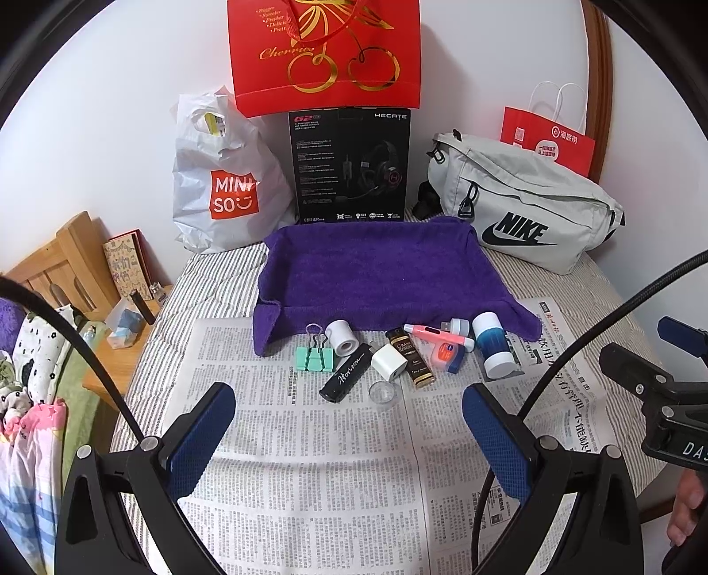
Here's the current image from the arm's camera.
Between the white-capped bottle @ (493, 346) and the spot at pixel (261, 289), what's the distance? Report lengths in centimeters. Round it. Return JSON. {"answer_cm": 29}
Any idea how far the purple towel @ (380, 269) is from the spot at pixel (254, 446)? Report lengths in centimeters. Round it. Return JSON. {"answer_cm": 30}
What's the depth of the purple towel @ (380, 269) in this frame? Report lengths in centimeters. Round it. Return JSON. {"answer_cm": 41}
